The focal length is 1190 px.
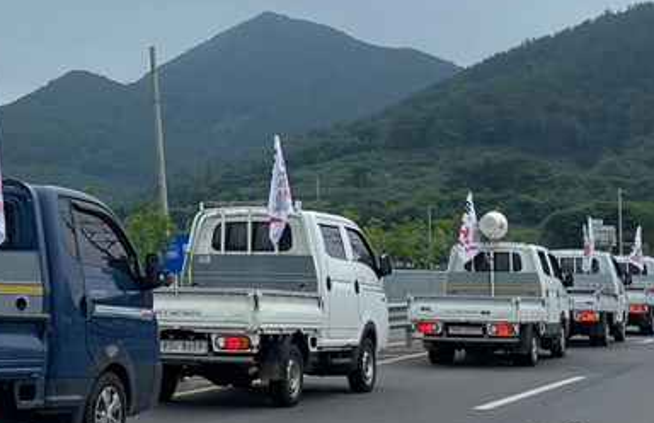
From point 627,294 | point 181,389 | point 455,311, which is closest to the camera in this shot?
point 181,389

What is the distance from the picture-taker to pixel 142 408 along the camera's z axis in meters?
10.4

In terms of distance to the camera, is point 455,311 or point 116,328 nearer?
point 116,328

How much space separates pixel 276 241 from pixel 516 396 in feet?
12.3

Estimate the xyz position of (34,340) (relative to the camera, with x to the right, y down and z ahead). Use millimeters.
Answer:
(-2173, 957, 8806)

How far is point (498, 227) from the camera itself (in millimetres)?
23143

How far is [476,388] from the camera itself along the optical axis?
17203 mm

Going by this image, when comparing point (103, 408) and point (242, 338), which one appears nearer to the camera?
point (103, 408)

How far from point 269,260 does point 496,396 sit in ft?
11.5

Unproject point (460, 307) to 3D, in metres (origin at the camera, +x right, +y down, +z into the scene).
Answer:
(2.33, 1.67, 20.80)

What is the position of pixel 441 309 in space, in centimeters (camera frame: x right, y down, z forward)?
(202, 172, 2095)

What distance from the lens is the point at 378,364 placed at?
72.7 ft

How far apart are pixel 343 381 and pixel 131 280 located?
877 cm

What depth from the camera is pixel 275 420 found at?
42.8ft

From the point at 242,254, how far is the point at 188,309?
2513mm

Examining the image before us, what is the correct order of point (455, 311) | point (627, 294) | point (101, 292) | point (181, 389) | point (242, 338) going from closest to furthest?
point (101, 292) < point (242, 338) < point (181, 389) < point (455, 311) < point (627, 294)

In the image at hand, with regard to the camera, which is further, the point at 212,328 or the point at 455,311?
the point at 455,311

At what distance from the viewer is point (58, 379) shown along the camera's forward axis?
29.6ft

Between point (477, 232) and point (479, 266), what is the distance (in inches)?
29.9

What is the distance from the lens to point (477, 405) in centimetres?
1474

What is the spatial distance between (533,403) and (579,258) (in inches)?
619

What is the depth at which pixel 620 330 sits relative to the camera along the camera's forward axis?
96.1ft

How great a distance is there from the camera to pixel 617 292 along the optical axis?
94.6 feet
